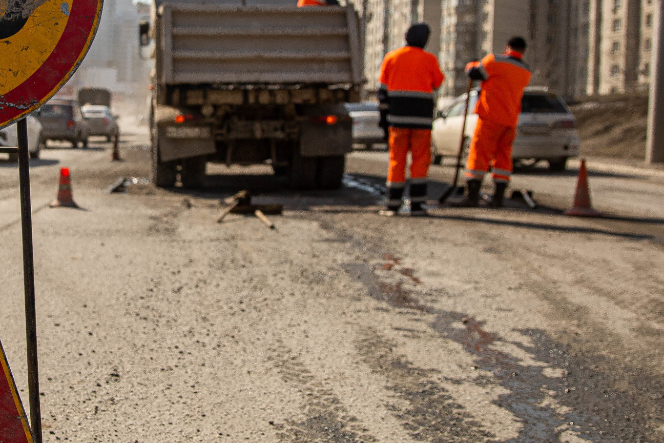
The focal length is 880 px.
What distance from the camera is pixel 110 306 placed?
5473mm

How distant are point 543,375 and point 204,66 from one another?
8203 millimetres

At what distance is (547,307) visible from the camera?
5.95 m

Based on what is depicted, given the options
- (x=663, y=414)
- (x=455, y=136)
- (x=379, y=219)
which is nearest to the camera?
(x=663, y=414)

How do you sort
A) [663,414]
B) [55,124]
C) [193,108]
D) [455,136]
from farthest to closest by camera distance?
[55,124] → [455,136] → [193,108] → [663,414]

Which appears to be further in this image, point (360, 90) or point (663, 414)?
point (360, 90)

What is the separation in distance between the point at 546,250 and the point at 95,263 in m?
3.92

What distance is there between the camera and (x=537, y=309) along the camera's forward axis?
19.3 feet

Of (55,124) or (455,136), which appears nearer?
(455,136)

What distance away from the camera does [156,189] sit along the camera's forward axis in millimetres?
12890

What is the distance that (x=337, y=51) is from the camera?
12.2 meters

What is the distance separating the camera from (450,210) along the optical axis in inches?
431

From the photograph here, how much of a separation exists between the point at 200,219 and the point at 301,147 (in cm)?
289

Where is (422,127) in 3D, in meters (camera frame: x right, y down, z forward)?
(0.97, -1.05, 9.94)

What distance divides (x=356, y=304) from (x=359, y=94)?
7023 mm

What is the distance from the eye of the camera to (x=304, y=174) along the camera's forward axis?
1263 cm

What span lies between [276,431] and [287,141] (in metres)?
9.12

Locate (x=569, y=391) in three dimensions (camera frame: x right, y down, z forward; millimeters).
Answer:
(1038, 748, 4319)

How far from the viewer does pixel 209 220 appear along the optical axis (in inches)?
378

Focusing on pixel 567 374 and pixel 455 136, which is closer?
pixel 567 374

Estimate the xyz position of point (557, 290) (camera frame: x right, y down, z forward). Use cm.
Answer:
(150, 45, 648)

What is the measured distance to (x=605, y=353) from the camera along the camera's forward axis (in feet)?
16.3

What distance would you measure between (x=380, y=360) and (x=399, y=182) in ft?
18.6
